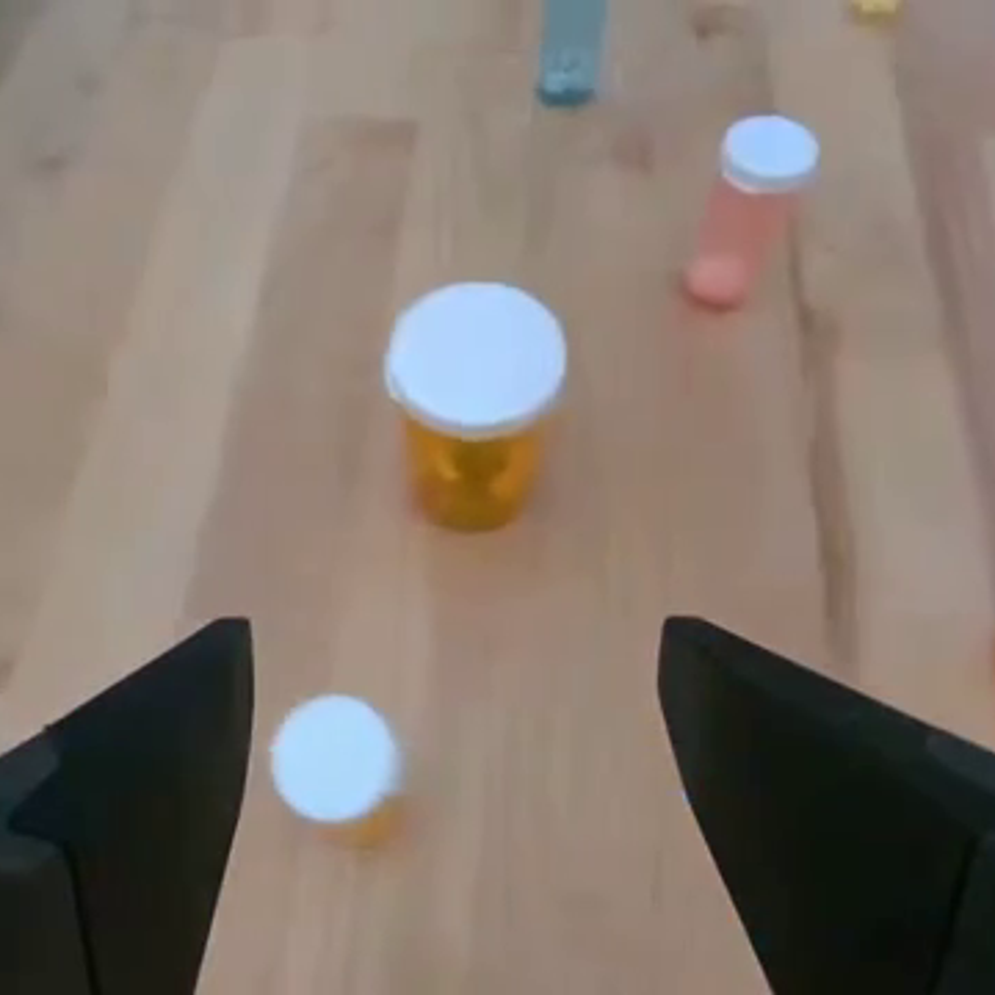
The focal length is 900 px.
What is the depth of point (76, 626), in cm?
26.9
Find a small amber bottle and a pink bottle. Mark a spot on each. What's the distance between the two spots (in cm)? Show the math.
Small amber bottle: at (335, 766), depth ≈ 18.5 cm
Pink bottle: at (739, 205), depth ≈ 26.6 cm
Offset across the image ≈ 18.5 cm
Depth offset = 26.6 − 18.5 = 8.1 cm
Total distance = √(offset across the image² + depth offset²) = √(18.5² + 8.1²) = 20.2 cm
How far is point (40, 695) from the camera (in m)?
0.260
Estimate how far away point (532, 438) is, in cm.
24.0
